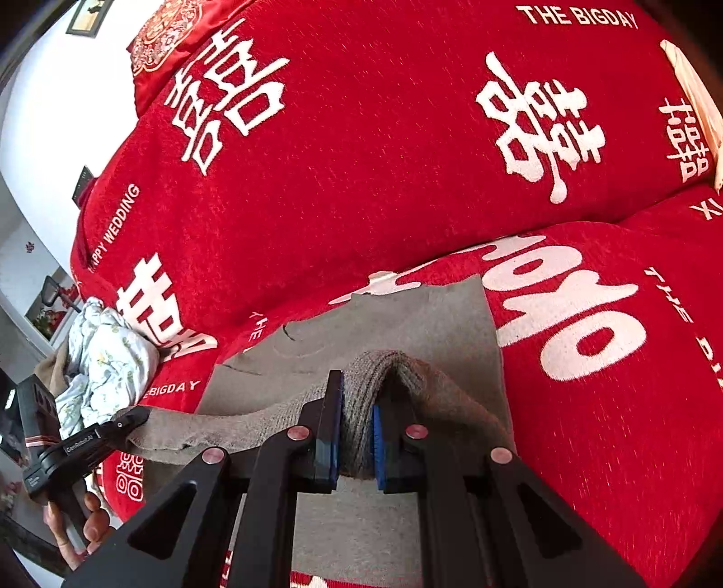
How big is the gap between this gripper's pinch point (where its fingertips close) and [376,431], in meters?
0.05

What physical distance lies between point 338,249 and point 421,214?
0.398 ft

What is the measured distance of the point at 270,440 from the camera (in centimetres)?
7.4

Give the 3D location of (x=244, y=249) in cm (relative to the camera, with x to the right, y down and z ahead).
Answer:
(-17.0, -9.1, 40.2)

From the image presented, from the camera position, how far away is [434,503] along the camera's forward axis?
0.163 feet

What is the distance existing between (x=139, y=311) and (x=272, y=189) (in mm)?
565

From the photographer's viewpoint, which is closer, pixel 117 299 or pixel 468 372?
pixel 468 372

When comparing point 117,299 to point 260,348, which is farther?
point 117,299

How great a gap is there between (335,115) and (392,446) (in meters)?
0.36

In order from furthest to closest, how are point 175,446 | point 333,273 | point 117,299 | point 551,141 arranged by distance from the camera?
point 117,299, point 333,273, point 551,141, point 175,446

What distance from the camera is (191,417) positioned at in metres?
0.21

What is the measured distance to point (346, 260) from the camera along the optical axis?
1.262ft

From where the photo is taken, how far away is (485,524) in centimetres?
5.1

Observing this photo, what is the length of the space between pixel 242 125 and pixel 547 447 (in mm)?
506

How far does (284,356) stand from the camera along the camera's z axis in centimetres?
38.5

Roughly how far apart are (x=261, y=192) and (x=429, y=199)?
0.23 m

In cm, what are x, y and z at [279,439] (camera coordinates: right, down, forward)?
(-2.2, 3.9, 7.4)

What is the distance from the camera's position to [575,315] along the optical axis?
0.21 meters

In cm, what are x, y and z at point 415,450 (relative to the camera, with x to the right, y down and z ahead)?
(1.7, 4.0, 7.0)

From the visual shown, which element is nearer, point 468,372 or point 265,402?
point 468,372

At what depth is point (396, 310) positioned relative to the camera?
13.07 inches

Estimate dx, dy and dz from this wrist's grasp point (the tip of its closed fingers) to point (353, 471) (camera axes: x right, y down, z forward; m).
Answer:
(-0.002, 0.020, -0.044)

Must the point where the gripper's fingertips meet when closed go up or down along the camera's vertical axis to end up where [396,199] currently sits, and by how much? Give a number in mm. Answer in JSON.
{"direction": "up", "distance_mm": 169}

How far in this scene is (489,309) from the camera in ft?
0.82

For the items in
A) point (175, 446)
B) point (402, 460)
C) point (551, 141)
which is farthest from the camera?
point (551, 141)

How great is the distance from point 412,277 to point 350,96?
0.869 ft

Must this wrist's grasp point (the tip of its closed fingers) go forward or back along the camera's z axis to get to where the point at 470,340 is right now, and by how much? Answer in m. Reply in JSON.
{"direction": "forward", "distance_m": 0.106}
